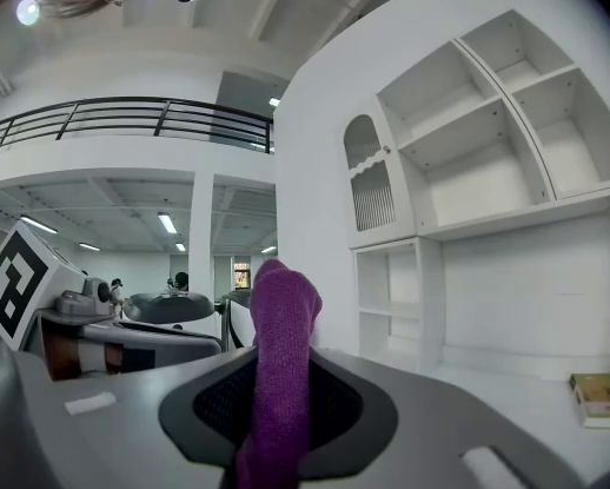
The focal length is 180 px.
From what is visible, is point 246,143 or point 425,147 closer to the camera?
point 425,147

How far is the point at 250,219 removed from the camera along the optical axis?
373.7 cm

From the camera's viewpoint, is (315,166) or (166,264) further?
(166,264)

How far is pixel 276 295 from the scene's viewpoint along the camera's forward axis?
0.091m

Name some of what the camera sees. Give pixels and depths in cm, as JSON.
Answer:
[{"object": "cloth", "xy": [274, 387], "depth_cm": 6.4}]

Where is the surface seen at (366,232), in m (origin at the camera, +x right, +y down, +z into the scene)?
(0.241, -0.047, 0.687)

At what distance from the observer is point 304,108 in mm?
1689

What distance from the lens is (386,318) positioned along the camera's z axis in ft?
2.628

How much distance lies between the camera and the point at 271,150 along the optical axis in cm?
252.1

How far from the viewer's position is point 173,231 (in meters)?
3.288

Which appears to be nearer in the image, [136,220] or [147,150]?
[147,150]

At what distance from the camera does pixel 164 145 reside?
1572mm

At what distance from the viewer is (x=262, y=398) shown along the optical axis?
0.207 feet

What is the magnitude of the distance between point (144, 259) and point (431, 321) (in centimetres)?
575.9

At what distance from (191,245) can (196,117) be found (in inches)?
77.92

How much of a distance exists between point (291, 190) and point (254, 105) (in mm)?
3056

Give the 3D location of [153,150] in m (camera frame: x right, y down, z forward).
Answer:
(-1.673, -1.117, 1.499)

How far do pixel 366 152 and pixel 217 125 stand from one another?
2.505 meters
